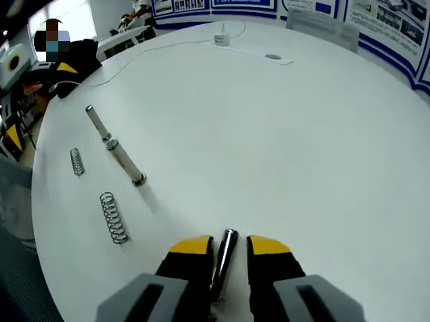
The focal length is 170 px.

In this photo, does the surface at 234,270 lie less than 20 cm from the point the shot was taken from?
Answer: Yes
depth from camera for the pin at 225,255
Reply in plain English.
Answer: The pin at 225,255 is at a depth of 10.8 cm.
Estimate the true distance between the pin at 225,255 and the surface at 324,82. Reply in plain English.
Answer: Taking depth into account, the pin at 225,255 and the surface at 324,82 are 34.1 cm apart.
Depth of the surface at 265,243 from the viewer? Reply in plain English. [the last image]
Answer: The estimated depth of the surface at 265,243 from the camera is 9.2 cm.
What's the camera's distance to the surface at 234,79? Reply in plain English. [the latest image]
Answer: From the lens, the surface at 234,79 is about 27.2 cm away.
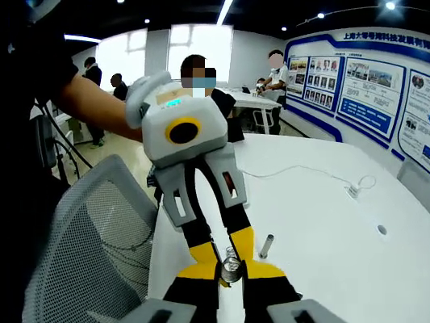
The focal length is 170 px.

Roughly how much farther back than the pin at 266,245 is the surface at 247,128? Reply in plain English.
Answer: Depth-wise, the surface at 247,128 exceeds the pin at 266,245 by 239.5 cm.
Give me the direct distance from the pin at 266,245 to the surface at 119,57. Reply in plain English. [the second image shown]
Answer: Going straight from the pin at 266,245 to the surface at 119,57 covers 535.3 cm.
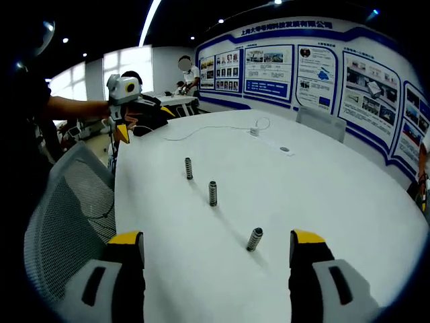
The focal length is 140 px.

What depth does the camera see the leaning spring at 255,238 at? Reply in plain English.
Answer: The distance between the lens and the leaning spring at 255,238 is 17.9 cm.
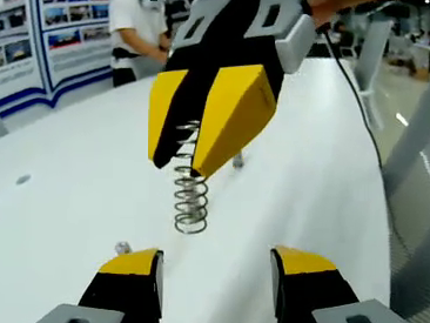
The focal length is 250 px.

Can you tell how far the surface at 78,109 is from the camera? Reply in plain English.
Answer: The surface at 78,109 appears at a camera distance of 90.3 cm.
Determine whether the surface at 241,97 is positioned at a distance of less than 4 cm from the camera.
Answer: No
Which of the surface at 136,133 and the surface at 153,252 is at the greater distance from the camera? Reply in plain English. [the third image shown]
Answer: For the surface at 136,133 versus the surface at 153,252, the deeper object is the surface at 136,133.
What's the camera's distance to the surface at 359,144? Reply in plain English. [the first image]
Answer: In camera coordinates, the surface at 359,144 has a depth of 16.5 cm.
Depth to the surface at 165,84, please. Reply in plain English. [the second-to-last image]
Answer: As far as I can tell, the surface at 165,84 is 390.5 cm from the camera.
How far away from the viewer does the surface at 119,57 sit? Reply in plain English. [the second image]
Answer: As far as I can tell, the surface at 119,57 is 357.1 cm from the camera.
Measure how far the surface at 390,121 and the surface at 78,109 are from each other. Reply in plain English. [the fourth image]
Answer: The 3D distance between the surface at 390,121 and the surface at 78,109 comes to 272.6 cm.
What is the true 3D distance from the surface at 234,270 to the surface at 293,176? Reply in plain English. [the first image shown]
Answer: The distance from the surface at 234,270 to the surface at 293,176 is 10.1 cm.
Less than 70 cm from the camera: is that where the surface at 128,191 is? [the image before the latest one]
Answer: Yes
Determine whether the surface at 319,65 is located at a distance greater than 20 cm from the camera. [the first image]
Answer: Yes
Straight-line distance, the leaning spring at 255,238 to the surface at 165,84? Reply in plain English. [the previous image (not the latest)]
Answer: The distance separating the leaning spring at 255,238 and the surface at 165,84 is roughly 497.6 cm.
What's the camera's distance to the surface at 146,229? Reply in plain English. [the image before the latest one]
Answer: The surface at 146,229 sits 22.8 cm from the camera.
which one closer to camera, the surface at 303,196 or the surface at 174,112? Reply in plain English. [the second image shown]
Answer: Between the surface at 174,112 and the surface at 303,196, the nearer to the camera turns out to be the surface at 174,112.
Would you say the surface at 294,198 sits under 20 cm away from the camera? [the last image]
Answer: No
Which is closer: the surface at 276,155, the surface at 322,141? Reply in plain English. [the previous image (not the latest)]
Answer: Of the surface at 276,155 and the surface at 322,141, the one in front from the camera's view is the surface at 276,155.
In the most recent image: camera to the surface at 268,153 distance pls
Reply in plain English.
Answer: The camera is separated from the surface at 268,153 by 40.4 cm.
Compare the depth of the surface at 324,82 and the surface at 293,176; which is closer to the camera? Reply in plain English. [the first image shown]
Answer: Of the surface at 324,82 and the surface at 293,176, the lower depth value goes to the surface at 293,176.
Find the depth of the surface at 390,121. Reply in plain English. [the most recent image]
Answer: The distance from the camera to the surface at 390,121 is 213.5 cm.
